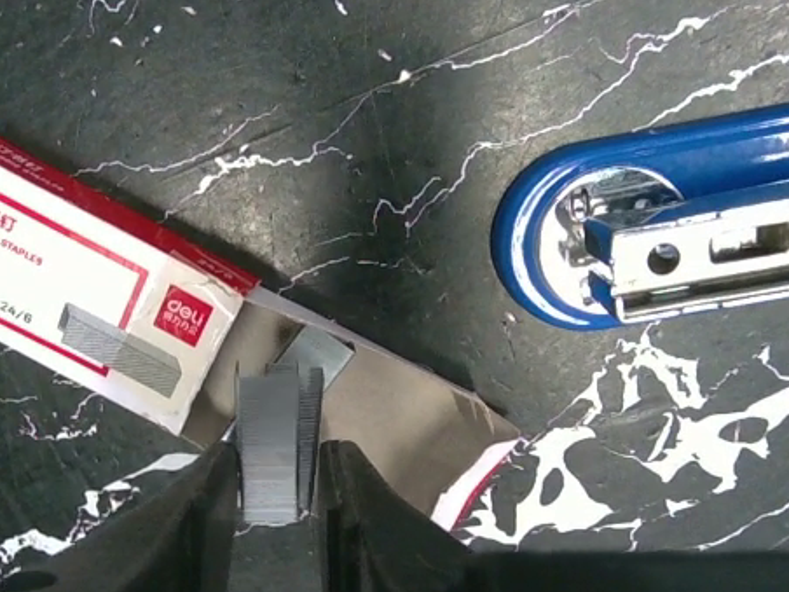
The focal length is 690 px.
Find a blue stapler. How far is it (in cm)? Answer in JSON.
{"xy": [730, 212], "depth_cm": 10.9}
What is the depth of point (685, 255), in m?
0.11
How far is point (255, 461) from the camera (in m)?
0.14
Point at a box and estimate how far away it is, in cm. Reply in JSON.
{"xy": [32, 257], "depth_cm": 14.2}
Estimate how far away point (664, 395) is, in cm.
15.0
